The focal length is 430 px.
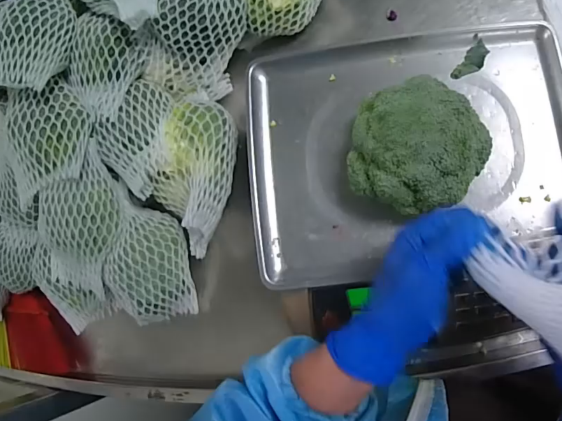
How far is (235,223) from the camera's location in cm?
61.1

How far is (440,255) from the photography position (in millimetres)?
259

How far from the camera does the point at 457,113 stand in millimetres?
314

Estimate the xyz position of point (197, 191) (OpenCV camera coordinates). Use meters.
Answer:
(-0.094, -0.019, 0.472)

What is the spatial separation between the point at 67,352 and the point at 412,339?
0.65 m

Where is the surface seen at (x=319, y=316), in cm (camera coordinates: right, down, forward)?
(3.8, 11.8, 46.9)

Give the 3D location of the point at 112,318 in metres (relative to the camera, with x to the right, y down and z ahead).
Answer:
(-0.277, 0.170, 0.633)

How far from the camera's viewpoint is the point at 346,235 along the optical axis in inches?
16.58

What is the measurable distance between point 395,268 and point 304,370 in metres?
0.12

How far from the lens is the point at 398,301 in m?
0.28

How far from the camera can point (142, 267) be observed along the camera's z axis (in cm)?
51.1

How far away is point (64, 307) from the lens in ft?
1.85

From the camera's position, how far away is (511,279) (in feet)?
0.76

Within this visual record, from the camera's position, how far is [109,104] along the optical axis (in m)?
0.48
